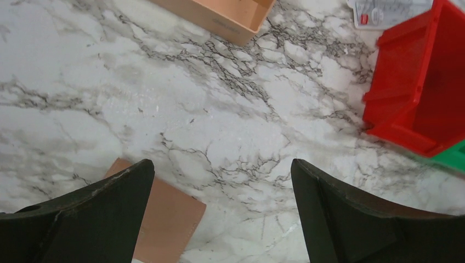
**Question:** how far left or right do the fingers have to go to be in line with the red bin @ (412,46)
Answer in millimetres.
**Answer:** right 239

**Question:** With 300 millimetres more along my pointing direction, would I still be short of the red bin? (yes/no)
**Answer:** no

